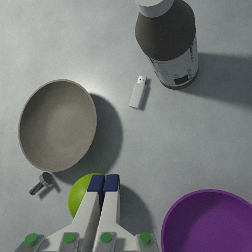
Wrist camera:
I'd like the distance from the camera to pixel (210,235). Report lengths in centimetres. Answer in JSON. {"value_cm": 24.9}
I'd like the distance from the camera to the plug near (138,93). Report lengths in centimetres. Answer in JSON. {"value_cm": 30.5}
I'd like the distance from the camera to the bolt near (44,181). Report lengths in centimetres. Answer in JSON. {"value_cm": 32.2}
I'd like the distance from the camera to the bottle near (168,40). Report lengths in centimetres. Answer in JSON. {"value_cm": 18.6}
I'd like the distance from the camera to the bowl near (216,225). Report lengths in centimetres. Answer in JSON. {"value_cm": 24.9}
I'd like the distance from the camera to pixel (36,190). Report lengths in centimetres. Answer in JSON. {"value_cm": 33.4}
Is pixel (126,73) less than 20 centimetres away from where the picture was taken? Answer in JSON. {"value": false}
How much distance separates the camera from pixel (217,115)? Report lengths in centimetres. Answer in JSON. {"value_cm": 27.1}
